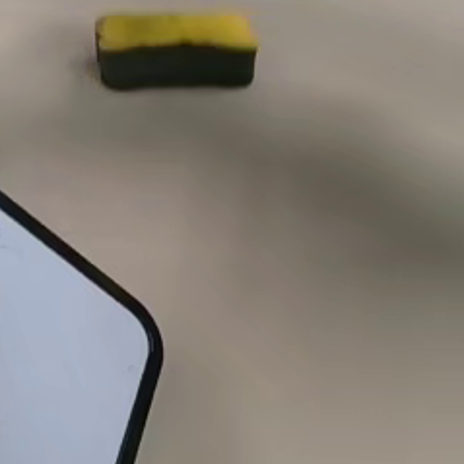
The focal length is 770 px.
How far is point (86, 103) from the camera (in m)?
0.32
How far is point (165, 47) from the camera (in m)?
0.32
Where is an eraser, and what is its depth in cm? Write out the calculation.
Position in the image: (177, 51)
Endpoints: (96, 51), (257, 51)
Apparent size = 257 - 96 = 161 px
True size ≈ 6.9 cm
Distance from the camera = focal length * true size / apparent size = 770 * 6.9 / 161 = 33.0 cm
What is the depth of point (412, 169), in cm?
30.0
